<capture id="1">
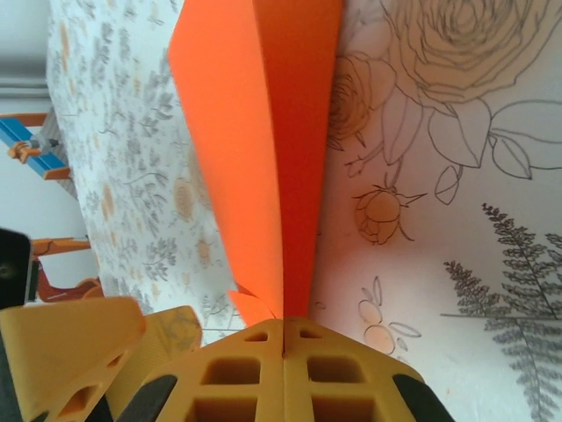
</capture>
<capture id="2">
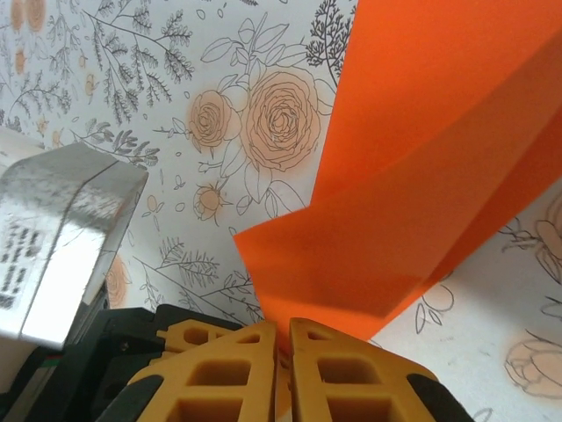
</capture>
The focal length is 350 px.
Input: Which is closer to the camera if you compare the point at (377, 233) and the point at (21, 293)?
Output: The point at (21, 293)
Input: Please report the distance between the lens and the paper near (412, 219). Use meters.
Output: About 0.105 meters
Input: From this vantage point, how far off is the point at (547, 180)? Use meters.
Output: About 0.089 meters
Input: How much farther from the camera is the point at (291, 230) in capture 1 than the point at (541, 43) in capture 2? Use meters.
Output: 0.043 meters
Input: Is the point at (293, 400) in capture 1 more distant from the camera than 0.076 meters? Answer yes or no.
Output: No
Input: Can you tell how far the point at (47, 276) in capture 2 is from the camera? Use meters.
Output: About 0.076 meters
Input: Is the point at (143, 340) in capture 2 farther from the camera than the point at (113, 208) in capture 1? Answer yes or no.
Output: No
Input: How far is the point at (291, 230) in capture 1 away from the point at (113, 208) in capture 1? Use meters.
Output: About 0.339 meters
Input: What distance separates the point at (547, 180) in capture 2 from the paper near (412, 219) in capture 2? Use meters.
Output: About 0.035 meters
